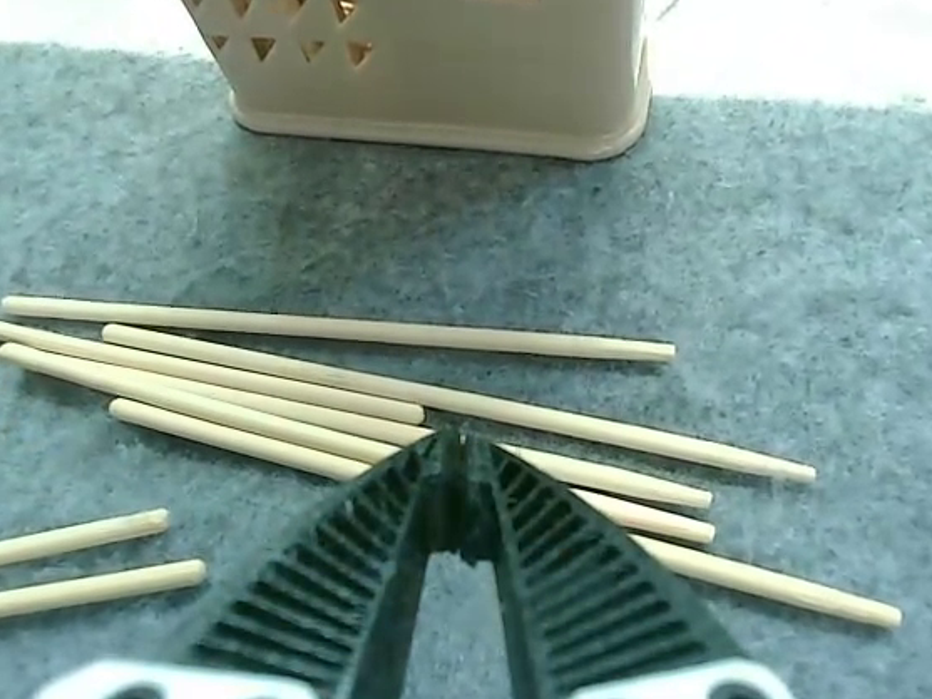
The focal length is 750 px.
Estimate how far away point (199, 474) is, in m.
0.19
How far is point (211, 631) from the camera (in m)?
0.08
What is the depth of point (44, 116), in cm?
27.3
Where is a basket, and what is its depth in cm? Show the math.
Position in the image: (467, 27)
Edge pixels: (201, 32), (643, 32)
Size in the image = 643 - 201 = 442 px
Actual size ≈ 13.1 cm
Depth = focal length × actual size / size in the image = 750 × 13.1 / 442 = 22.2 cm
